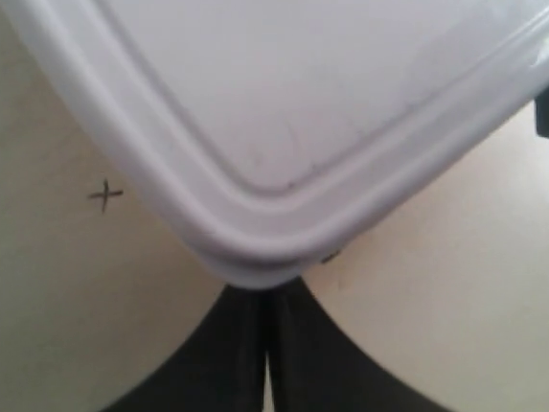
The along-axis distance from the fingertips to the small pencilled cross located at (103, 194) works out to 3.2 cm.
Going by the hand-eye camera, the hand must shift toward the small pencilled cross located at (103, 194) up.
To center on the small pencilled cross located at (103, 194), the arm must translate left.
